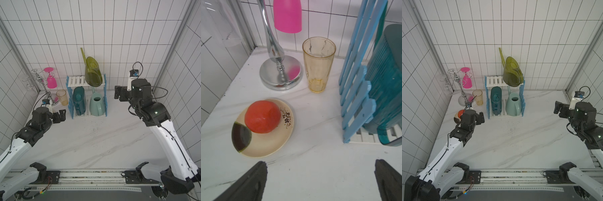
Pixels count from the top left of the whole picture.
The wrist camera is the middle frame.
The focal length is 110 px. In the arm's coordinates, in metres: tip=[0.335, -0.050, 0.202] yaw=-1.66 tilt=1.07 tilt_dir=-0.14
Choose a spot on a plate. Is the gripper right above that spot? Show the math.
Plate: at (268, 142)
Going straight down, the gripper lands at: (308, 175)
Error right in the picture ≈ -0.100 m
Error up in the picture ≈ 0.064 m
Picture right, in the arm's axes = (cos(yaw), sin(yaw)) = (cos(-1.66), sin(-1.66)) = (-0.089, -0.996)
Picture up, in the arm's axes = (-sin(yaw), cos(yaw)) = (0.996, -0.089)
Move = error right × picture right + error up × picture up = -0.100 × (-0.089, -0.996) + 0.064 × (0.996, -0.089) = (0.073, 0.094) m
Goal = tip + move = (0.335, -0.050) + (0.073, 0.094) = (0.408, 0.044) m
Length of the move = √(0.073² + 0.094²) = 0.119 m
Lined up (within 0.02 m)? 0.119 ≥ 0.02, so no
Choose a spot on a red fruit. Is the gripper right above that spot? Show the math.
Red fruit: at (262, 116)
Going straight down, the gripper lands at: (308, 175)
Error right in the picture ≈ -0.107 m
Error up in the picture ≈ 0.101 m
Picture right, in the arm's axes = (cos(yaw), sin(yaw)) = (cos(-1.66), sin(-1.66)) = (-0.089, -0.996)
Picture up, in the arm's axes = (-sin(yaw), cos(yaw)) = (0.996, -0.089)
Move = error right × picture right + error up × picture up = -0.107 × (-0.089, -0.996) + 0.101 × (0.996, -0.089) = (0.110, 0.098) m
Goal = tip + move = (0.335, -0.050) + (0.110, 0.098) = (0.445, 0.048) m
Length of the move = √(0.110² + 0.098²) = 0.147 m
Lined up (within 0.02 m)? 0.147 ≥ 0.02, so no
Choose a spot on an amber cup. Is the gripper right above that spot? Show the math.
Amber cup: at (318, 66)
Going straight down, the gripper lands at: (308, 175)
Error right in the picture ≈ 0.014 m
Error up in the picture ≈ 0.206 m
Picture right, in the arm's axes = (cos(yaw), sin(yaw)) = (cos(-1.66), sin(-1.66)) = (-0.089, -0.996)
Picture up, in the arm's axes = (-sin(yaw), cos(yaw)) = (0.996, -0.089)
Move = error right × picture right + error up × picture up = 0.014 × (-0.089, -0.996) + 0.206 × (0.996, -0.089) = (0.204, -0.032) m
Goal = tip + move = (0.335, -0.050) + (0.204, -0.032) = (0.539, -0.082) m
Length of the move = √(0.204² + (-0.032)²) = 0.206 m
Lined up (within 0.02 m)? 0.206 ≥ 0.02, so no
